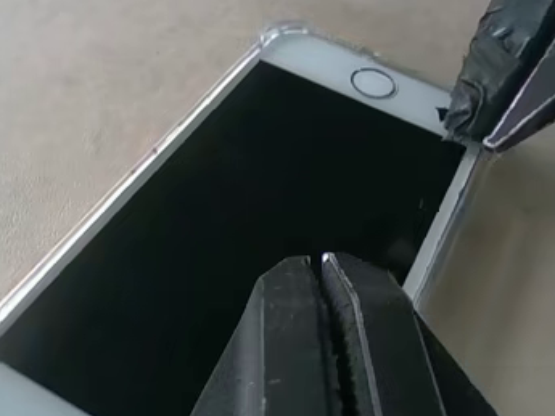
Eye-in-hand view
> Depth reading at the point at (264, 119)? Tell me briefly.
About 0.137 m.
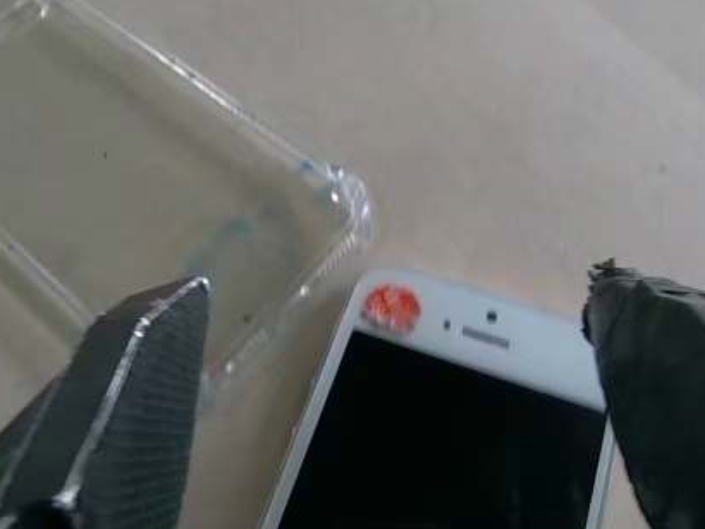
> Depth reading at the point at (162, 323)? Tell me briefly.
About 0.081 m.
